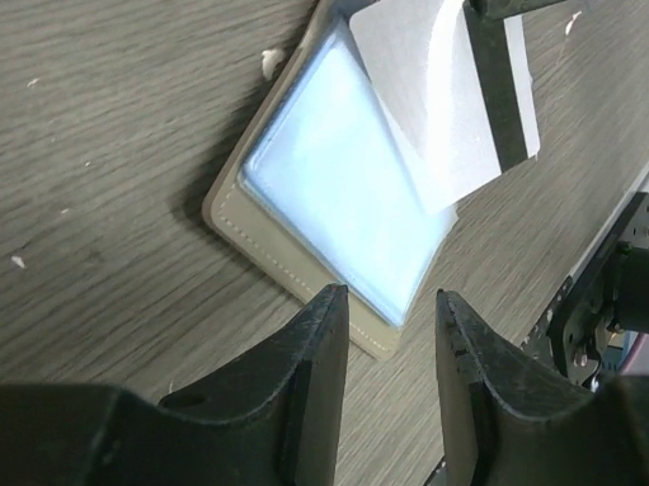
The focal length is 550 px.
<question>How far from pixel column 503, row 272 is pixel column 241, row 12 (cm)? Use a full sentence.</question>
<answer>As the crow flies, pixel column 241, row 12 to pixel column 503, row 272 is 18.9 cm.</answer>
<question>Kindly provide the distance between pixel column 149, row 175 and pixel column 20, row 99. (in cm) Use a full sentence.</question>
<answer>A string stretched from pixel column 149, row 175 to pixel column 20, row 99 would measure 3.1 cm.</answer>
<question>Can you tell how far pixel column 460, row 33 is from the camera (cm)? Use a full sentence.</question>
<answer>The camera sees pixel column 460, row 33 at a depth of 16.7 cm.</answer>
<question>what is distance of pixel column 642, row 123 to the camera
(in cm) Use a full sentence.</question>
<answer>The range from the camera to pixel column 642, row 123 is 43.0 cm.</answer>
<question>So which is further, pixel column 503, row 272 or pixel column 274, row 300? Use a full sentence.</question>
<answer>Of pixel column 503, row 272 and pixel column 274, row 300, the camera is farther from pixel column 503, row 272.</answer>
<question>What depth would a depth sensor at the camera report for pixel column 241, row 12 (cm)? Use a full sentence.</question>
<answer>From the viewpoint of this photo, pixel column 241, row 12 is 15.2 cm away.</answer>
<question>How far back from the lens is pixel column 149, row 175 (cm)? Use a full sentence.</question>
<answer>In camera coordinates, pixel column 149, row 175 has a depth of 13.9 cm.</answer>
<question>i need the depth for pixel column 20, row 99
(in cm) Use a full sentence.</question>
<answer>Pixel column 20, row 99 lies at roughly 11.9 cm from the camera.</answer>
